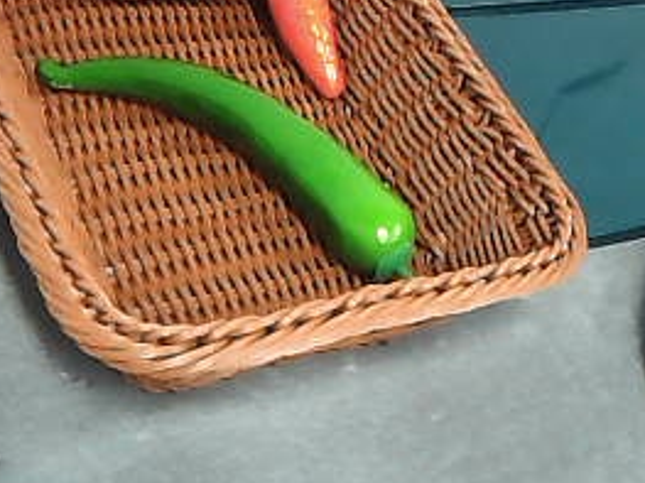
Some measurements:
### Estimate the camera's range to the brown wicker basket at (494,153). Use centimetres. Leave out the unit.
44.3

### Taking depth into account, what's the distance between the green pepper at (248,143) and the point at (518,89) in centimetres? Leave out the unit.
16.8

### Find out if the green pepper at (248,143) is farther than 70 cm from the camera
No

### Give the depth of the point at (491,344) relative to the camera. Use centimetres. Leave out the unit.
44.9

